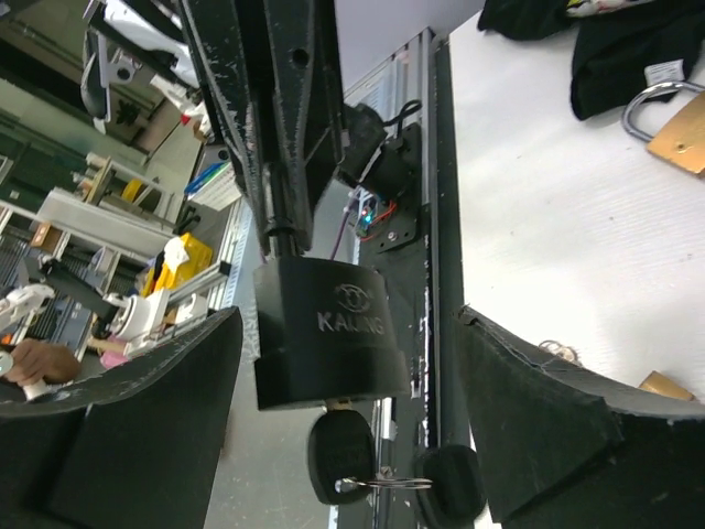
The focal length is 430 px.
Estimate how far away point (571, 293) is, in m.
0.364
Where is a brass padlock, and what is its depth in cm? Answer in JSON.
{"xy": [679, 142], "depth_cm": 33.2}
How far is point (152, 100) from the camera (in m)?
5.469
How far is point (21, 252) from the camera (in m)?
3.280
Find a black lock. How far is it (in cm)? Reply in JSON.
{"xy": [326, 331], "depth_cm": 13.6}
